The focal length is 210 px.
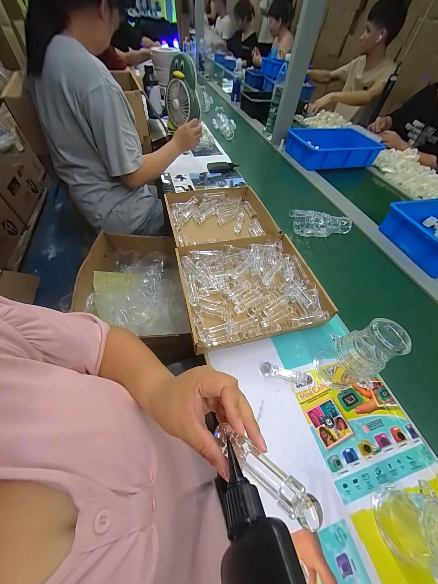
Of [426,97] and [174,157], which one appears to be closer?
[174,157]

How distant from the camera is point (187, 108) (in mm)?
1105

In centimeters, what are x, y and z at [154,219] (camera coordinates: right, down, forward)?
(-26.3, -29.6, 85.1)

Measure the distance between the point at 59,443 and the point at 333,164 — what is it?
4.338 feet

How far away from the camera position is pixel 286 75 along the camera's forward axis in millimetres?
1011

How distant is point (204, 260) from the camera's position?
54.2 cm

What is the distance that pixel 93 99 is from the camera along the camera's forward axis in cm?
62.2

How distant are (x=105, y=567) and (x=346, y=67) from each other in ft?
9.276

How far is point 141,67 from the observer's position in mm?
1786

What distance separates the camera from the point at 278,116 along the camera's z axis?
1130 mm

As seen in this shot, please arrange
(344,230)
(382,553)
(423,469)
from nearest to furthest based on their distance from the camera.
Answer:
(382,553), (423,469), (344,230)

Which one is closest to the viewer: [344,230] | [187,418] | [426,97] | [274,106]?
[187,418]

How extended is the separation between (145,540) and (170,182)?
961 mm

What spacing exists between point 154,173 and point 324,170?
2.800 ft

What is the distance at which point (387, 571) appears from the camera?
27.9 cm

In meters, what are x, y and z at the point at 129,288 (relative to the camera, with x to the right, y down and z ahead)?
(-0.337, -0.012, 0.786)

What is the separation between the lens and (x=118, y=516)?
19.3 centimetres

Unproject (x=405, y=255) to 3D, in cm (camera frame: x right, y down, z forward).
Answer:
(59.1, -11.7, 65.7)

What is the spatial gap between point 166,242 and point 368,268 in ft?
2.503

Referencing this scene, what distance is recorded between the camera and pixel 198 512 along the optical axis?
0.348m

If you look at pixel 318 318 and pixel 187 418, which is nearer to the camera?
pixel 187 418

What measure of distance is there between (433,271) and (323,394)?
1.809 ft

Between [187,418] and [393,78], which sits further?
[393,78]
